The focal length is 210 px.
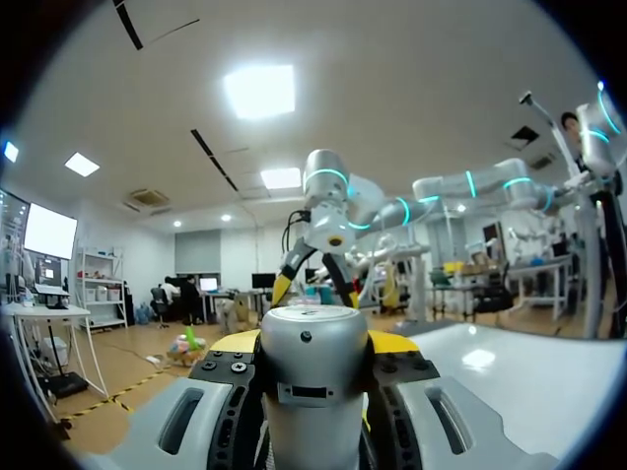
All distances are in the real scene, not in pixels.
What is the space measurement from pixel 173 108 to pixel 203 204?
2.611m

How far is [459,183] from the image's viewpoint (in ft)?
2.059

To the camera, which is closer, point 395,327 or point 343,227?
point 343,227

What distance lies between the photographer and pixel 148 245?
3.922 meters

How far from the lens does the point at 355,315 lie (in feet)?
0.279

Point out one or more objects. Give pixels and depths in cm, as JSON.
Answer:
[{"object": "silver inspection probe", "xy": [313, 378], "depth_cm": 6.8}]

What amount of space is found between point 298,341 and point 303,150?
9.288ft

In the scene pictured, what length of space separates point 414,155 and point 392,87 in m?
1.447

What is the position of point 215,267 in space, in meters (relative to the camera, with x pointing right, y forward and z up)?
(-2.370, 4.613, -0.768)

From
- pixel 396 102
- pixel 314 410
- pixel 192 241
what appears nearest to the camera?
pixel 314 410

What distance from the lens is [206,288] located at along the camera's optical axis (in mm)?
4345

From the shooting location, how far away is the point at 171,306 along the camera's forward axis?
3840 millimetres

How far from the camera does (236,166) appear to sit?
2.790 meters

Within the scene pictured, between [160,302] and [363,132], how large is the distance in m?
5.038

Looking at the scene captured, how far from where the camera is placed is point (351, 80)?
1.529 meters

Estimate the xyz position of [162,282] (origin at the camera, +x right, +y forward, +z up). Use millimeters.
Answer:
(-3808, 4143, -1144)

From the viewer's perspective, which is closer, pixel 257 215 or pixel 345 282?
pixel 345 282

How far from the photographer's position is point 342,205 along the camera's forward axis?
0.423m
